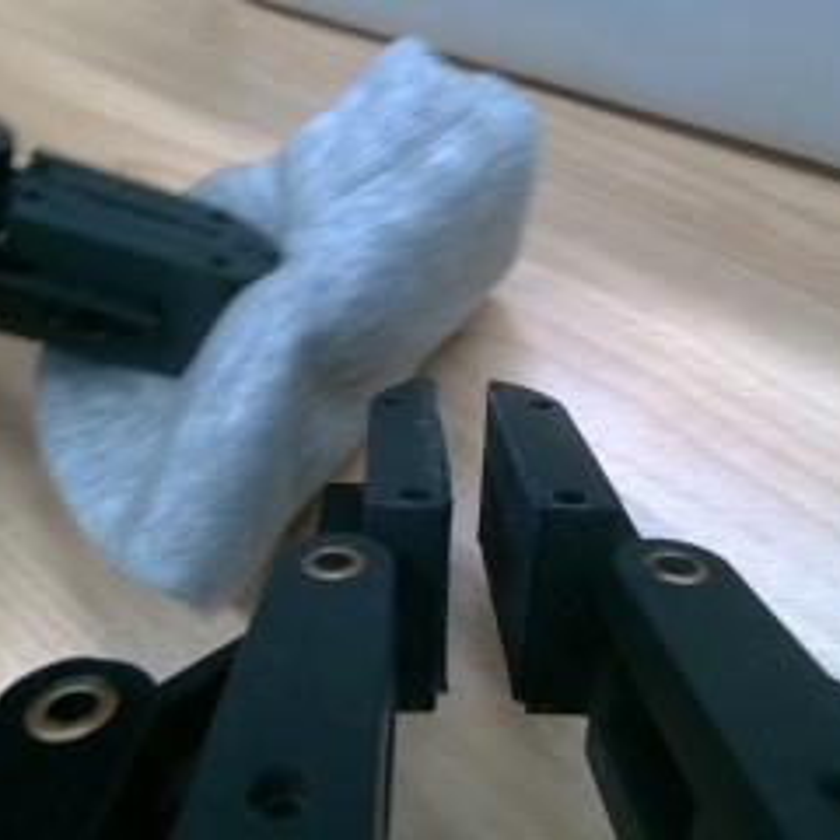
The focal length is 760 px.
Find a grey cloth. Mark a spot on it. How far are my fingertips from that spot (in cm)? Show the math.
Where the fingertips would meet: at (458, 463), depth ≈ 11.2 cm
Grey cloth: at (190, 460), depth ≈ 10.5 cm
Ahead = object depth - fingertip depth = 10.5 - 11.2 = -0.7 cm
Right of the fingertips ≈ -3.7 cm
Down from the fingertips ≈ -0.1 cm
Straight-line distance = sqrt(ahead^2 + right^2 + down^2) = sqrt((-0.7)^2 + (-3.7)^2 + (-0.1)^2) = 3.8 cm
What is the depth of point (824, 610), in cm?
10.9
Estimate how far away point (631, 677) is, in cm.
6.5
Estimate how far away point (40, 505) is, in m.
0.134
